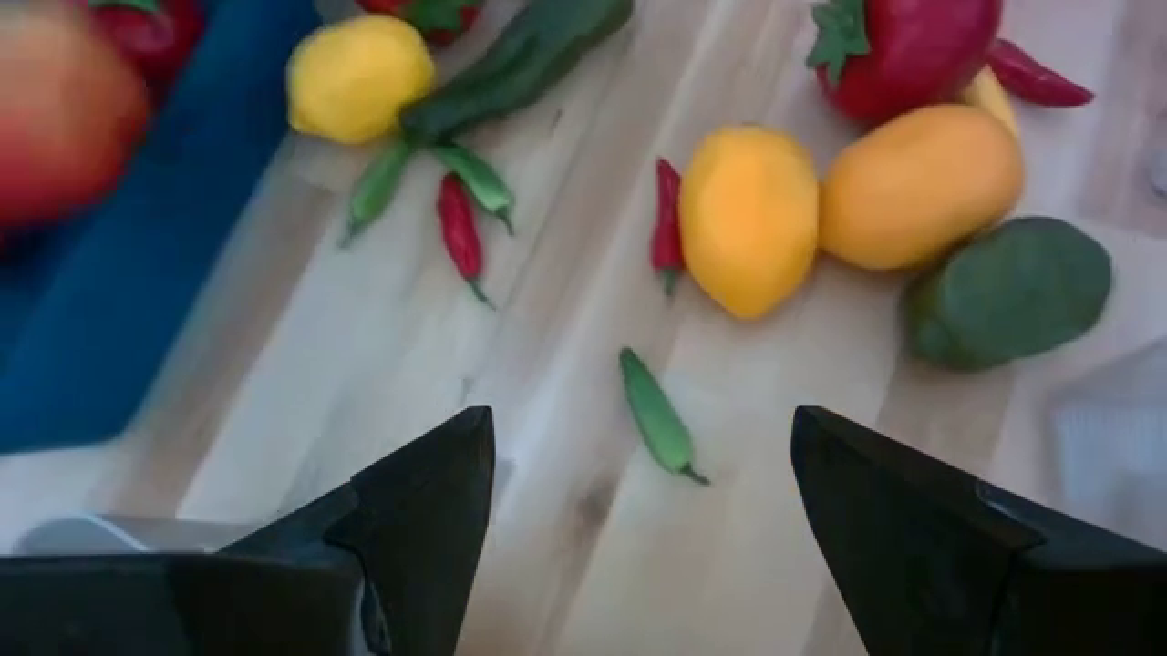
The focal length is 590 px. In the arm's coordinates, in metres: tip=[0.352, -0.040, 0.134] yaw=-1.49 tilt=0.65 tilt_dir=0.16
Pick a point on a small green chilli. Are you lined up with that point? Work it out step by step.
Small green chilli: pixel (659, 418)
Going straight down, the gripper lands at: (636, 479)
Error right in the image: about 0.010 m
Error up in the image: about 0.023 m
Image right, in the arm's axes = (cos(yaw), sin(yaw)) = (cos(-1.49), sin(-1.49)) = (0.081, -0.997)
Image up, in the arm's axes = (-sin(yaw), cos(yaw)) = (0.997, 0.081)
Move = error right * image right + error up * image up = 0.010 * (0.081, -0.997) + 0.023 * (0.997, 0.081) = (0.024, -0.008) m
Target = tip + move = (0.352, -0.040) + (0.024, -0.008) = (0.376, -0.048) m
Distance to move = sqrt(0.024^2 + (-0.008)^2) = 0.025 m
Lined up (within 0.02 m)? 0.025 >= 0.02, so no
